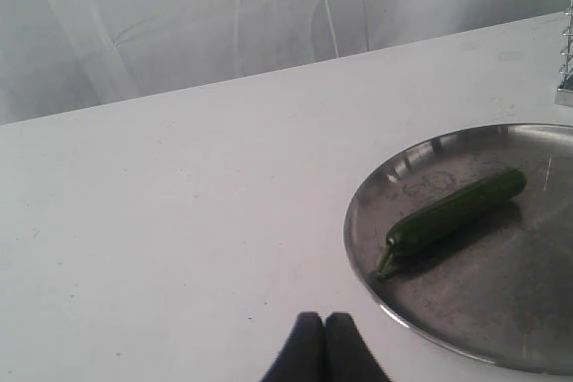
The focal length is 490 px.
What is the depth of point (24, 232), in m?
0.409
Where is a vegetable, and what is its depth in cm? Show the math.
Pixel: (413, 233)
Edges: (438, 201), (454, 229)
Size in the image = √((454 - 438)² + (229 - 201)²) = 32 px
Real size ≈ 2.1 cm
Distance = focal length × real size / size in the image = 490 × 2.1 / 32 = 32.2 cm
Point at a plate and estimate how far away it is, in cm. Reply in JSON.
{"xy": [531, 289], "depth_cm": 27.6}
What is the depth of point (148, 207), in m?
0.413
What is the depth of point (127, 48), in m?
0.640
